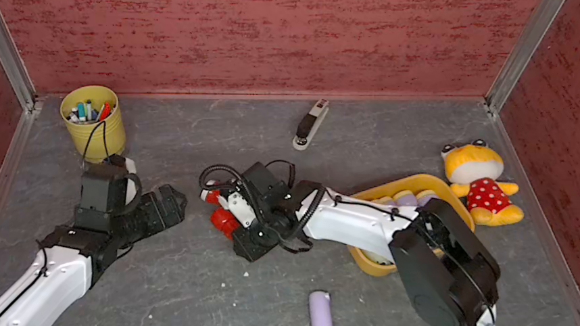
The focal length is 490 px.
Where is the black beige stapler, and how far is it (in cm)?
(309, 125), 111.6 cm
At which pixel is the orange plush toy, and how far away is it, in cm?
(474, 170), 103.5 cm
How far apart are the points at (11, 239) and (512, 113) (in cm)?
119.5
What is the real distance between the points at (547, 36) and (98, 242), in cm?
103.5
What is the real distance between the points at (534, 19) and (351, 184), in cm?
53.8
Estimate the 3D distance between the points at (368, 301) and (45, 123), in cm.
83.4
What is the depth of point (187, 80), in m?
1.231
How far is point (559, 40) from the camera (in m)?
1.040
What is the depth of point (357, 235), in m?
0.622
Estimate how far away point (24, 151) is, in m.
1.147
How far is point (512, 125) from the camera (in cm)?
122.1
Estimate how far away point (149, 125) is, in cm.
118.1
